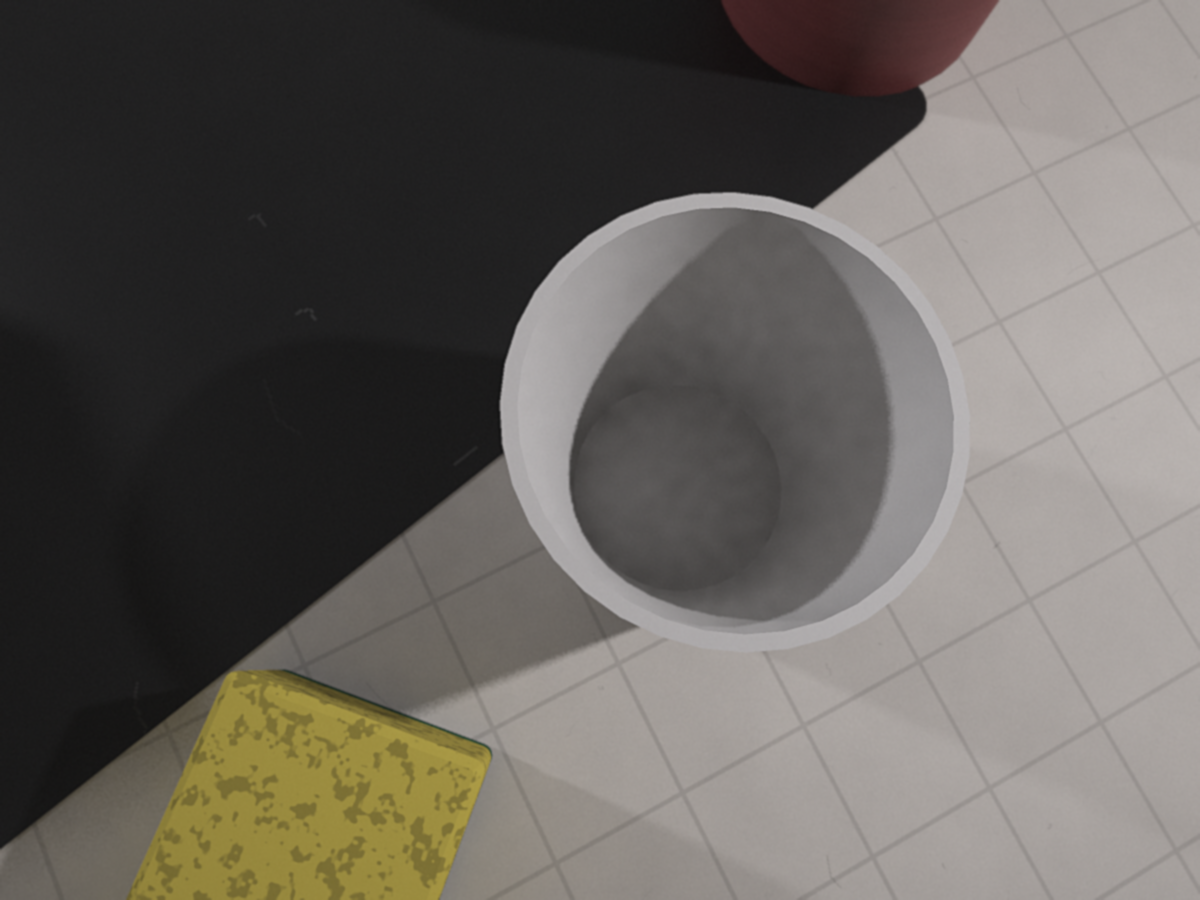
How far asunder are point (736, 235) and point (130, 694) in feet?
0.580

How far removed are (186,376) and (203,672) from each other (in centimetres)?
7.5

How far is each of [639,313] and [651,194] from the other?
70 mm

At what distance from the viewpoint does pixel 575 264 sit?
0.172 metres

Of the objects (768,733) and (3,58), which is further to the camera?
(3,58)

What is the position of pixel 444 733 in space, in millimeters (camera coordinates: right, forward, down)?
(-36, 215, 66)

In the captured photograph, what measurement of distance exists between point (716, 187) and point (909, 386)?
0.345 ft

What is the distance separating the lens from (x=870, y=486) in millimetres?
195

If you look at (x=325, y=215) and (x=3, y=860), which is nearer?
(x=3, y=860)

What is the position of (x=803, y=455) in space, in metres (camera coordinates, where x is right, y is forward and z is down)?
(0.050, 0.228, 0.001)

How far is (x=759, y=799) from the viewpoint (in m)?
0.227

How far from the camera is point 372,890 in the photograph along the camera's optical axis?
182 millimetres

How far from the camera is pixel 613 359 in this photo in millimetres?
219

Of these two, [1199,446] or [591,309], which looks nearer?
[591,309]

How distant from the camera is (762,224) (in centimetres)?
18.0

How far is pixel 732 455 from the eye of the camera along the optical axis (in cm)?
24.2

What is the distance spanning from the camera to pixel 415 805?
0.609ft

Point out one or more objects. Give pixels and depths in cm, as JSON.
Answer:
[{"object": "cup", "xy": [735, 422], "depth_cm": 24.4}]
